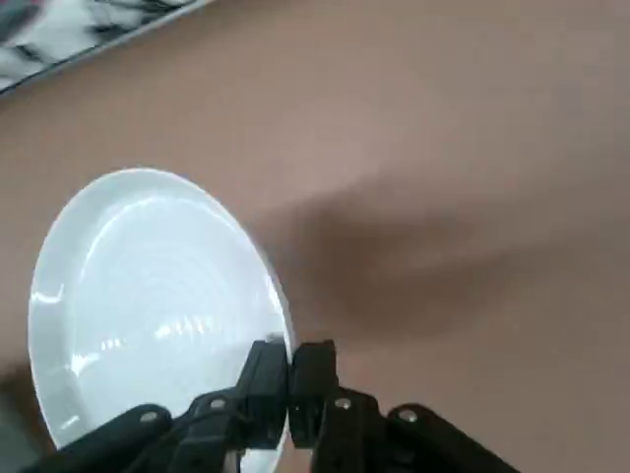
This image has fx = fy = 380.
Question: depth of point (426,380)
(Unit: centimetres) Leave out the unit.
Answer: 47.2

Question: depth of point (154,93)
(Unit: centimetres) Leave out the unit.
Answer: 49.3

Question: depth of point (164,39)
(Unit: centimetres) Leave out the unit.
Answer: 48.0

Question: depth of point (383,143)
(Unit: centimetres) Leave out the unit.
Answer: 44.3

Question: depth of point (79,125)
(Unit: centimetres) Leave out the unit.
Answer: 52.3

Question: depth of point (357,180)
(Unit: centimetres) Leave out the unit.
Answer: 45.5

